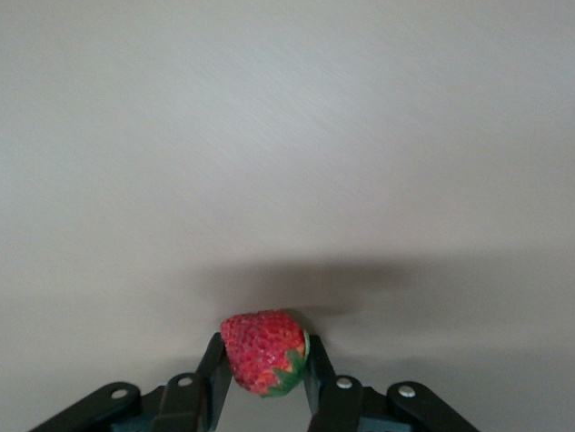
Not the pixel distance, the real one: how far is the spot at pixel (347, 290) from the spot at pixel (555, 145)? Approximately 9.9 centimeters
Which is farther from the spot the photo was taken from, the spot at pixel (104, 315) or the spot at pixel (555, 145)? The spot at pixel (104, 315)
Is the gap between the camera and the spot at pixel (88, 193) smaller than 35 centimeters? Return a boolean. True
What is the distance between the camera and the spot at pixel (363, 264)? Approximately 14.5 centimeters
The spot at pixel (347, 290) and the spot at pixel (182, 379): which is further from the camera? The spot at pixel (347, 290)
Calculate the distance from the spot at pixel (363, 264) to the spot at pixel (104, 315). Approximately 11.9 centimeters
